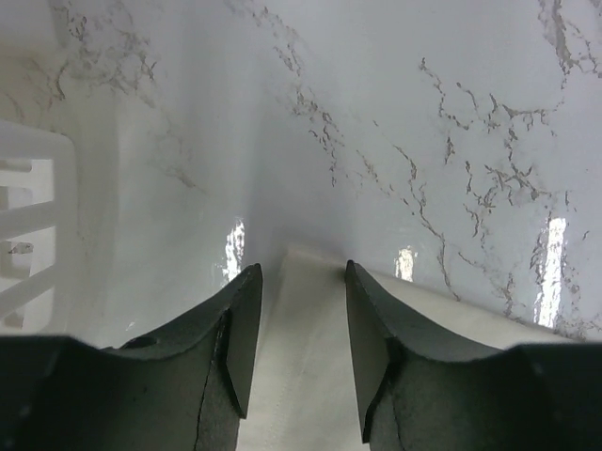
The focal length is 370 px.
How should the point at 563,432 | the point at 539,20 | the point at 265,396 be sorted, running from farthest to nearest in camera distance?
the point at 265,396 > the point at 539,20 > the point at 563,432

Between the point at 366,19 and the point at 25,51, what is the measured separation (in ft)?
0.421

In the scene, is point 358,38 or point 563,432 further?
point 358,38

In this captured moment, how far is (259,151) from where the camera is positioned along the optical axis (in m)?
0.145

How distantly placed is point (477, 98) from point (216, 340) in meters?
0.129

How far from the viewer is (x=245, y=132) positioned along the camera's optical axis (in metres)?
0.143

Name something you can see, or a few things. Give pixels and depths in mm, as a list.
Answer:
- white basket (33, 225): 113 mm
- marble table (442, 103): 141 mm
- cream t-shirt (310, 366): 161 mm

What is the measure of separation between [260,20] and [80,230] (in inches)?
4.34

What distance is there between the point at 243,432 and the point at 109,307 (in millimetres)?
93

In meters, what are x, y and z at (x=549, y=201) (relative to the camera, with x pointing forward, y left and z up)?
(0.147, -0.098, 0.010)

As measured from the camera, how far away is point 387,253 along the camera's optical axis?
5.96 inches

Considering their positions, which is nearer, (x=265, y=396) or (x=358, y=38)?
(x=358, y=38)

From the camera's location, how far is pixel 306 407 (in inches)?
6.49

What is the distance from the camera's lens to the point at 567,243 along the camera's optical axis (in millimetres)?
150

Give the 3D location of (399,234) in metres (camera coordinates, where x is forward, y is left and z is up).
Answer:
(0.150, -0.038, -0.003)

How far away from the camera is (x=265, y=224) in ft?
0.492

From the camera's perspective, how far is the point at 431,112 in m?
0.141

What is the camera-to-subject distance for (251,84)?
0.460 ft
